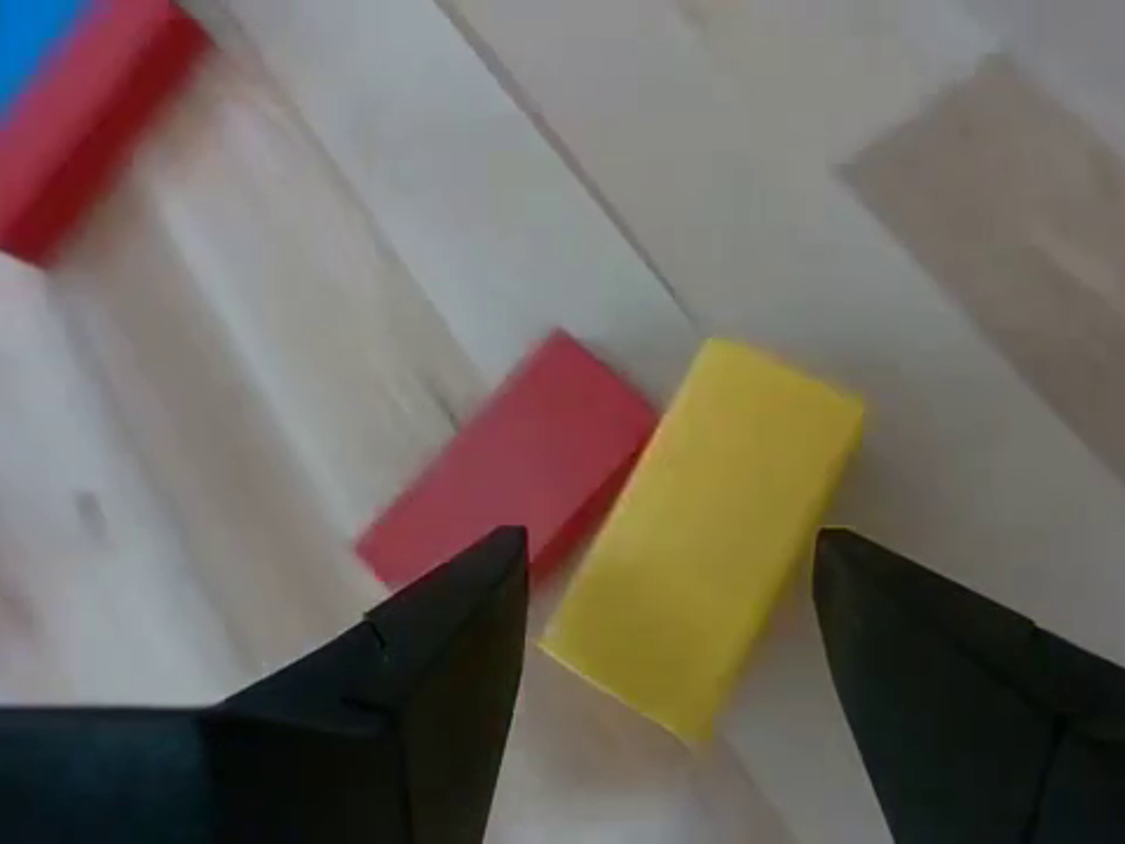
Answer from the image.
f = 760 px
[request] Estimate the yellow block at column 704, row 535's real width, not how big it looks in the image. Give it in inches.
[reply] 1.2 inches
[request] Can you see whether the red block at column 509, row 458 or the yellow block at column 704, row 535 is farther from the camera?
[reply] the red block
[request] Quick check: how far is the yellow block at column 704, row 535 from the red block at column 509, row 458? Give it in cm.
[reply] 4.3 centimetres
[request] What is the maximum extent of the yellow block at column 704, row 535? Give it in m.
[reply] 0.060 metres
